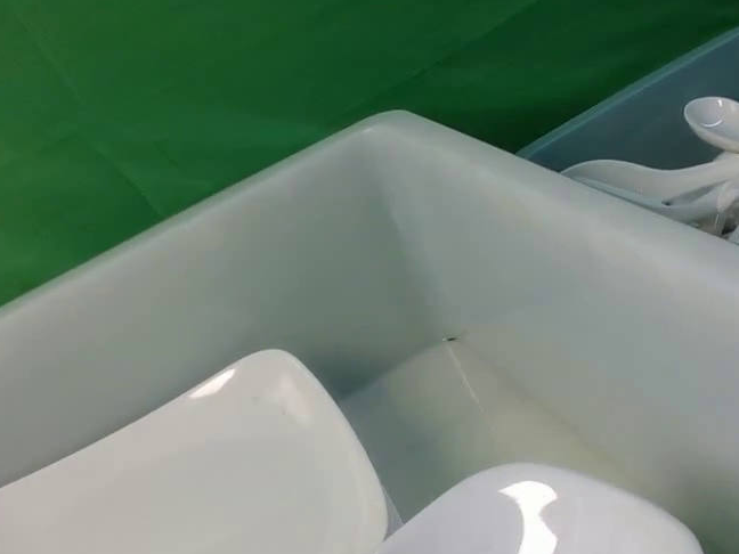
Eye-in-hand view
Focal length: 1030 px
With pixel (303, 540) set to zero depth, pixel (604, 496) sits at -0.150m.
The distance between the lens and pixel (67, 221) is 0.610m.
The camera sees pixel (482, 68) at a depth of 0.657m.
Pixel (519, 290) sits 0.507m from the camera.
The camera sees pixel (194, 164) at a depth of 0.622m.
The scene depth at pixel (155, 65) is 0.598m.
